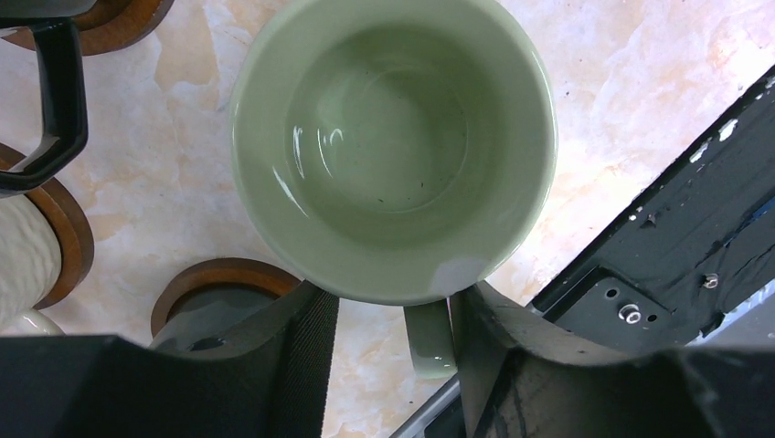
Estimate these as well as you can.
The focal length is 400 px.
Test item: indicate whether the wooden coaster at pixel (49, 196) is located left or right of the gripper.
left
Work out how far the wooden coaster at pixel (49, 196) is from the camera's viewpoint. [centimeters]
20.1 cm
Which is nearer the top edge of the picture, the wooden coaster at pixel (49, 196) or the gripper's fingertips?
the wooden coaster at pixel (49, 196)
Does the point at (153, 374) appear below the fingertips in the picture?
yes
